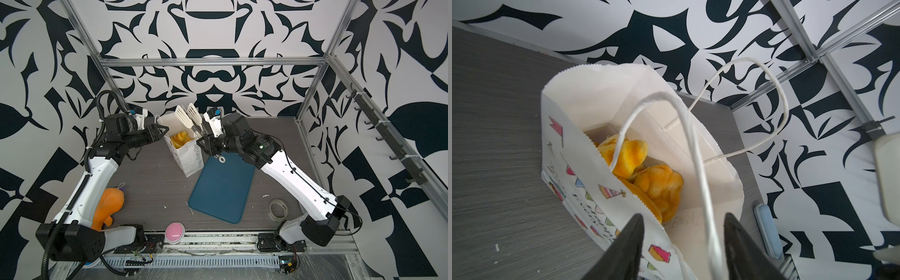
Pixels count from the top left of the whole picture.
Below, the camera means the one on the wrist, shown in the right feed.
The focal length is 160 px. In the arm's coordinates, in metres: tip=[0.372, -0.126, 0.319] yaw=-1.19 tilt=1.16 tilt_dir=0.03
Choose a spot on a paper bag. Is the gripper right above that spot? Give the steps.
Paper bag: pixel (568, 170)
Spot straight below the gripper: (580, 240)
Offset right in the image ~ -0.062 m
Offset up in the image ~ 0.050 m
Image right, in the arm's axes = (cos(yaw), sin(yaw)) = (cos(-1.19), sin(-1.19)) = (0.372, -0.928)
Image up, in the arm's axes = (-sin(yaw), cos(yaw)) = (0.928, 0.372)
Move = offset right * image right + offset up * image up = -0.062 * (0.372, -0.928) + 0.050 * (0.928, 0.372) = (0.023, 0.076) m
Goal = tip + move = (0.372, -0.126) + (0.023, 0.076) = (0.395, -0.050) m
Length of the move = sqrt(0.023**2 + 0.076**2) = 0.079 m
Lined up (within 0.02 m)? 0.079 >= 0.02, so no
